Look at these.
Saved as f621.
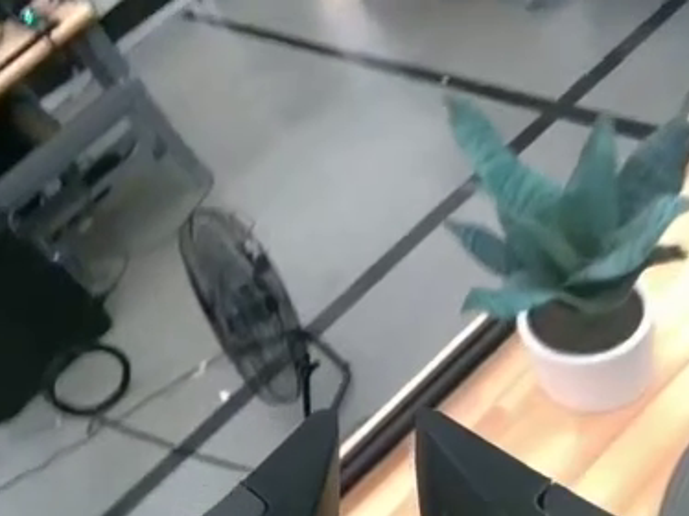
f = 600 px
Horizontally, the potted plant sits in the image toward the right.
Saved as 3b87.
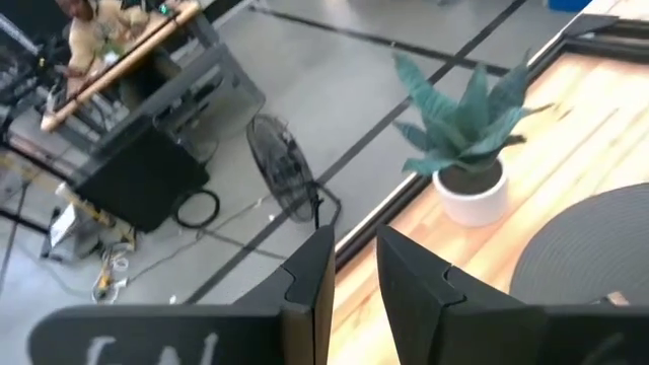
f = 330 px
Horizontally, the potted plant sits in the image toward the right.
